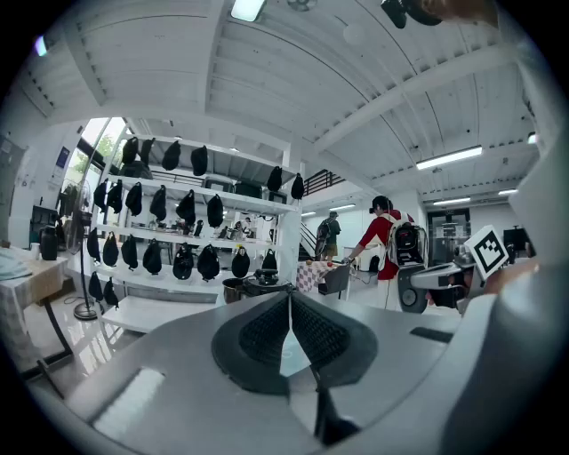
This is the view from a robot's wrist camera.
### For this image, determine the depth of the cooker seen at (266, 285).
0.57 m from the camera.

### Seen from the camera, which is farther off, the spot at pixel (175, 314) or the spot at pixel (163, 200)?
The spot at pixel (175, 314) sits farther back.

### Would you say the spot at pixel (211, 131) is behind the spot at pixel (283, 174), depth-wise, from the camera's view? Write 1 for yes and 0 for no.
1

